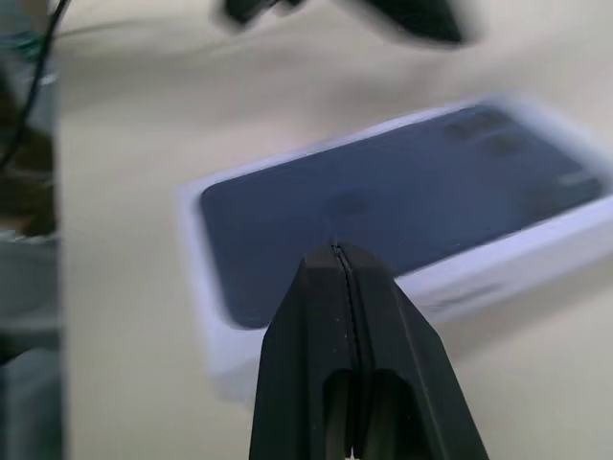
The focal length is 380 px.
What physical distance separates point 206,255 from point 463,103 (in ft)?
0.43

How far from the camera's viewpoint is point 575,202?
5.17 inches

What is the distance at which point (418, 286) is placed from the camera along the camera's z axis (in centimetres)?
11.3

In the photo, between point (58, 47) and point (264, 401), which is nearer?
point (264, 401)

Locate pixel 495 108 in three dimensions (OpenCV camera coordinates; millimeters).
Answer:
(86, -54, 166)

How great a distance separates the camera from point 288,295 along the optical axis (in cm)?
7.6

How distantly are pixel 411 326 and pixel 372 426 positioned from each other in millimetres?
18

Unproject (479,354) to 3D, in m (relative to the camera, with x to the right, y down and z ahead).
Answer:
(0.058, 0.040, 0.122)

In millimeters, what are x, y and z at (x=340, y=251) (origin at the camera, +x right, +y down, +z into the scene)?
(9, 5, 87)

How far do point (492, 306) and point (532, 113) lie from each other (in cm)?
9.2

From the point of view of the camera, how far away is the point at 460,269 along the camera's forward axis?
12.0cm

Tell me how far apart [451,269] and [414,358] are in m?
0.07

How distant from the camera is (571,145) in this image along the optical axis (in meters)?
0.15

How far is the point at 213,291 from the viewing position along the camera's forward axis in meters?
0.12

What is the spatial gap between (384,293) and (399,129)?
0.11 meters

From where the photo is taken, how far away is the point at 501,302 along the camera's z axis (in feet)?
0.41

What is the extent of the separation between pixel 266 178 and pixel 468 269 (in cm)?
7.9

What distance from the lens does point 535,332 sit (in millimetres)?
124

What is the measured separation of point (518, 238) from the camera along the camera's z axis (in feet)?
0.41
